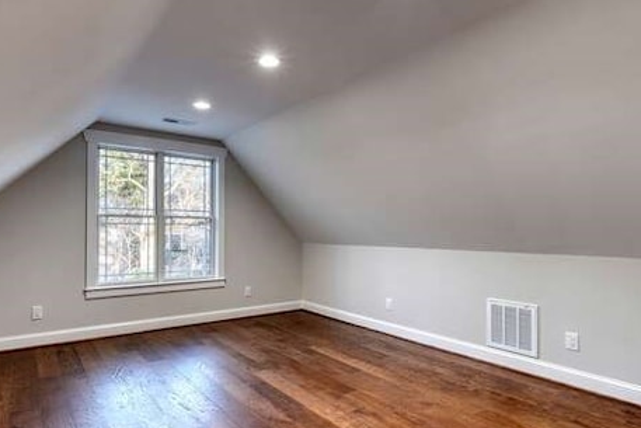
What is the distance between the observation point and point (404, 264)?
4.50 m

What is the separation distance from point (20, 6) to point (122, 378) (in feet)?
9.41

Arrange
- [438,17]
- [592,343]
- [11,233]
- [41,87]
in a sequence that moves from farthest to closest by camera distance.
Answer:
[11,233]
[592,343]
[438,17]
[41,87]

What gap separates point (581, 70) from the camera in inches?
86.9

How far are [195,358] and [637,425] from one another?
10.4ft

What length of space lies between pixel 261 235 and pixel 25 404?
10.6 feet

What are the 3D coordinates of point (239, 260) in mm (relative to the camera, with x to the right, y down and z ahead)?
(-1027, 583, 5268)

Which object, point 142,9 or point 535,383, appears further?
point 535,383

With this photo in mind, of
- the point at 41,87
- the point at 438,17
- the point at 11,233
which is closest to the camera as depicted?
the point at 41,87

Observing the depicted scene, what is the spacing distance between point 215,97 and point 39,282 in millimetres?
2475

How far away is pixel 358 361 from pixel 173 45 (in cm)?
283

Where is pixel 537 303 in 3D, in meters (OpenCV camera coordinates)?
(1.71, 0.71, 3.45)

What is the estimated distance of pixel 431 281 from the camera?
167 inches

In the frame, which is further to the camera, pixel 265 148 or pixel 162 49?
pixel 265 148

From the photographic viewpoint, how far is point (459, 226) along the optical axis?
370cm

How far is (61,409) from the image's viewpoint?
2.58m

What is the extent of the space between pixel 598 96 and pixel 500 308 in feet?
6.54

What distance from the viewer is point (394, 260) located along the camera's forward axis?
4.60 metres

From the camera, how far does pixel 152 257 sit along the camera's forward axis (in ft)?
15.3

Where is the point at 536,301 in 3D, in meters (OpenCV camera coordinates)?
(1.70, 0.69, 3.46)

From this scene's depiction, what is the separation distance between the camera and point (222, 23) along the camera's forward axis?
225 centimetres

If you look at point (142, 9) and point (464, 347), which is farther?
point (464, 347)

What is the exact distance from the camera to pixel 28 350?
148 inches
